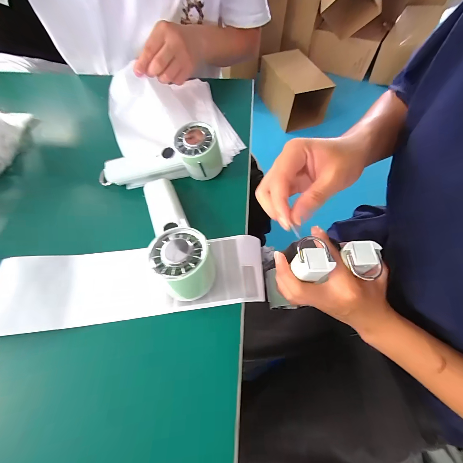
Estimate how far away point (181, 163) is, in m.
0.306
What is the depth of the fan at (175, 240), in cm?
26.4
